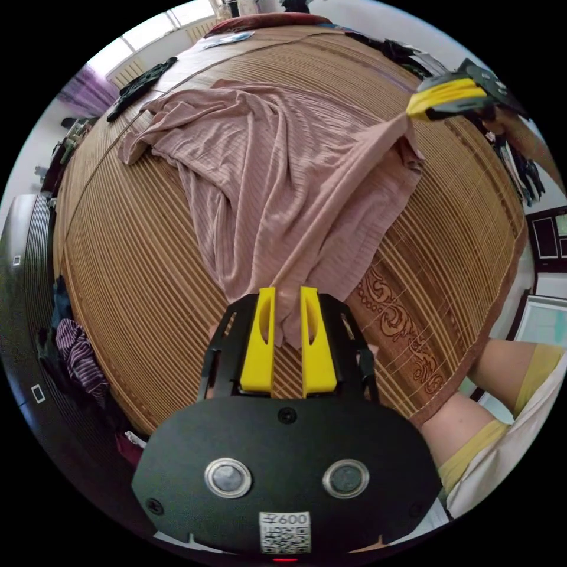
Operator: What is the direct line distance between the surface at x=336, y=282 and the surface at x=243, y=279? (Unit: cm) Don't use digits.
Robot: Fourteen centimetres
Operator: What is the direct line distance between the surface at x=266, y=251 and the surface at x=357, y=175? (Unit: cm) Don't use digits.
Robot: Twenty centimetres
Operator: What is the direct line distance between the surface at x=254, y=199 and the surface at x=390, y=400? (Unit: cm) Don't use digits.
Robot: Forty-four centimetres
Operator: Let me know the depth of the surface at x=390, y=400. (Unit: cm) Don't use digits.
Robot: Twenty-four centimetres
